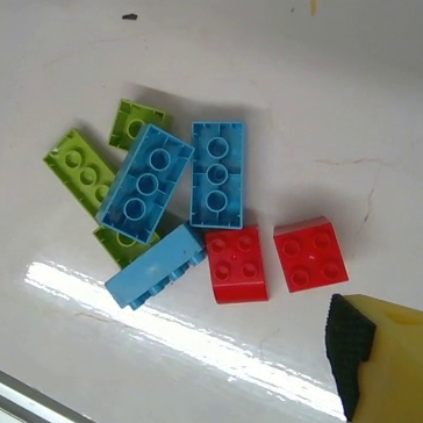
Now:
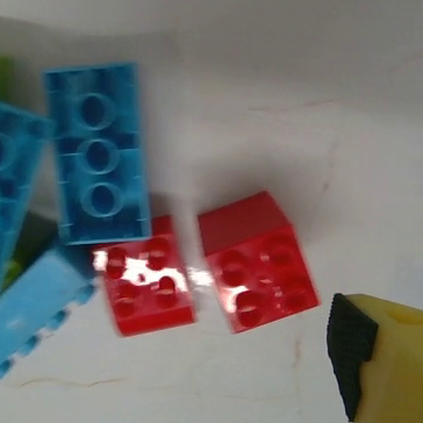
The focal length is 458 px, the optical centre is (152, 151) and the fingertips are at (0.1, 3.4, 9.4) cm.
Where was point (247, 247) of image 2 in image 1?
[301, 233]
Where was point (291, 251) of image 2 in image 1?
[330, 240]
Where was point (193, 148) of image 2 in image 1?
[277, 182]
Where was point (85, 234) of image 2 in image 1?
[203, 220]
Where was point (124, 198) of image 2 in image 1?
[229, 205]
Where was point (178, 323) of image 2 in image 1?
[255, 298]
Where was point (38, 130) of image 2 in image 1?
[185, 153]
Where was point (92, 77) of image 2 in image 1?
[217, 128]
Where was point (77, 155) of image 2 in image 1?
[203, 174]
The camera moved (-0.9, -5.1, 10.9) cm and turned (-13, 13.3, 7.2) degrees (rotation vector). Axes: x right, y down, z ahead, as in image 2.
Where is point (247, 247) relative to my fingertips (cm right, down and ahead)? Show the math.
Same point in image 1: (301, 233)
Lens distortion: small
Corrected for the turn = (301, 233) rotated by (13, -13.3, -7.2) degrees = (191, 115)
Disparity in y = 115 - 247 = -132 px
Pixels from centre = 115 - 151 = -36 px
Depth = (focal length * move down - pixels from centre * move ahead) / disparity = (458 * (-5.1) - (-36) * 10.9) / (-132) = (-2335.8 - (-392.4)) / (-132) = -1943.4 / (-132) = 14.7 cm
Right of the camera = (x - centre x) * depth / focal length = (247 - 152) * 14.7 / 458 = 3.0 cm
Down from the camera = (y - centre y) * depth / focal length = (247 - 151) * 14.7 / 458 = 3.1 cm
From the fingertips = (right, down, depth) - fingertips = (3.0, 3.1, 14.7) - (0.1, 3.4, 9.4) = (2.9, -0.3, 5.3) cm
Would the fingertips close on that exact spot? no
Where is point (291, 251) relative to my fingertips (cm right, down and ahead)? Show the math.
Same point in image 1: (330, 240)
Lens distortion: small
Corrected for the turn = (330, 240) rotated by (13, -13.3, -7.2) degrees = (217, 118)
Disparity in y = 118 - 251 = -133 px
Pixels from centre = 118 - 151 = -33 px
Depth = (focal length * move down - pixels from centre * move ahead) / disparity = (458 * (-5.1) - (-33) * 10.9) / (-133) = (-2335.8 - (-359.7)) / (-133) = -1976.1 / (-133) = 14.9 cm
Right of the camera = (x - centre x) * depth / focal length = (291 - 152) * 14.9 / 458 = 4.5 cm
Down from the camera = (y - centre y) * depth / focal length = (251 - 151) * 14.9 / 458 = 3.3 cm
From the fingertips = (right, down, depth) - fingertips = (4.5, 3.3, 14.9) - (0.1, 3.4, 9.4) = (4.4, -0.1, 5.5) cm
Would the fingertips close on that exact spot? no
